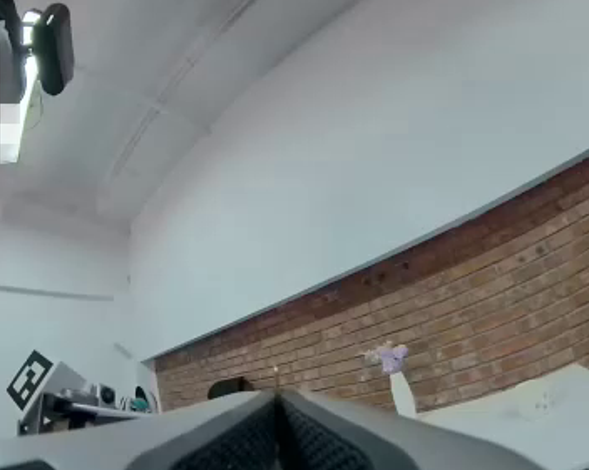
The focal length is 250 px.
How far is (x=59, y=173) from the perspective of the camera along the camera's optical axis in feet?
6.575

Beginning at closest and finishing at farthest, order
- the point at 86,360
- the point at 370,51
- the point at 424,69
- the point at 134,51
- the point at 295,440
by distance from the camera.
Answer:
the point at 295,440
the point at 424,69
the point at 370,51
the point at 134,51
the point at 86,360

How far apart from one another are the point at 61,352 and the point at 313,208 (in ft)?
8.709

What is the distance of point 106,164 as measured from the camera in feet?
7.108

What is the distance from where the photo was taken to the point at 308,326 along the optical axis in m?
1.328

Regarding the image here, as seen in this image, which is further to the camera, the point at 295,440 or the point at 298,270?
the point at 298,270

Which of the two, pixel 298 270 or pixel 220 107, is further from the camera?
pixel 220 107

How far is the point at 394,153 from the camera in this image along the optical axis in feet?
3.715

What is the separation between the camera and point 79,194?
2.316 metres

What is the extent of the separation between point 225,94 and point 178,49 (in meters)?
0.528

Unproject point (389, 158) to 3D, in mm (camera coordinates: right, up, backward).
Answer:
(438, 362, -1141)

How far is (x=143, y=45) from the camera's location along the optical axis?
147.3 centimetres

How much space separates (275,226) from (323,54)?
4.068 ft

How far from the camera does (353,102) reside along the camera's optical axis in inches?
52.47

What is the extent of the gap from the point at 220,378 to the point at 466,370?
156.8 cm

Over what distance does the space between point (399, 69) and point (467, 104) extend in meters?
0.439

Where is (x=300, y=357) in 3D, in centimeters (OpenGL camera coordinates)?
(3.9, -67.7, -130.4)

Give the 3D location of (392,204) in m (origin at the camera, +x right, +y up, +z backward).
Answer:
(0.427, 0.136, -1.081)

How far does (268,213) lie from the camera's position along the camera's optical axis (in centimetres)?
150.8

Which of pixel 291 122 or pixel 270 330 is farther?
pixel 291 122

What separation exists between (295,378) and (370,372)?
450mm

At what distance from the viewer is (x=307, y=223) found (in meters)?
1.326

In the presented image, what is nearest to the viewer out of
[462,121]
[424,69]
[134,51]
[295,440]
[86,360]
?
[295,440]
